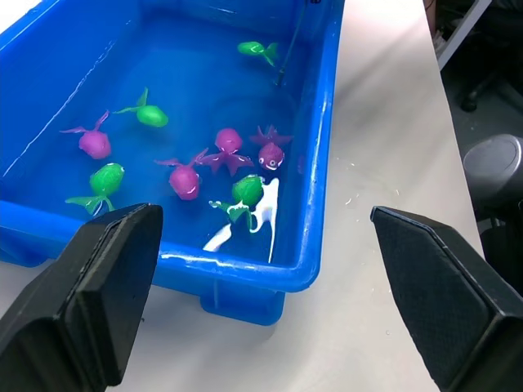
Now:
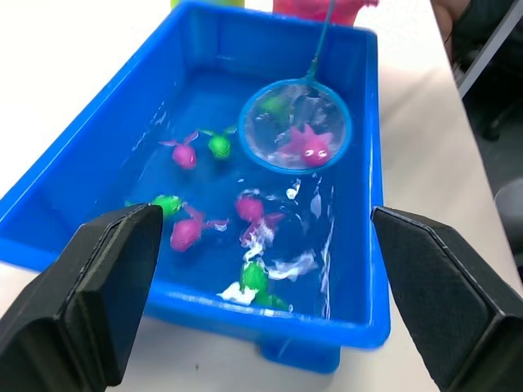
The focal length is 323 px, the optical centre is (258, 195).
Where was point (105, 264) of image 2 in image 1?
on the gripper
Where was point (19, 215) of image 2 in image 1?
out of view
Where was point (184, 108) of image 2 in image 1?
[138, 58]
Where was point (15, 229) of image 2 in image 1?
out of view
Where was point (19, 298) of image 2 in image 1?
on the gripper
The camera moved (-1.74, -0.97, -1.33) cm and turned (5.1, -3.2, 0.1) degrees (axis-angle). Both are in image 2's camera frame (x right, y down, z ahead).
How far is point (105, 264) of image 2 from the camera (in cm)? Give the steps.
Same point in image 1: it moves with the camera, so can't triangulate
Depth ~ 6.1 cm
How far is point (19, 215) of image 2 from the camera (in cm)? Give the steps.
Same point in image 1: out of view, so can't triangulate
Depth ~ 15.6 cm
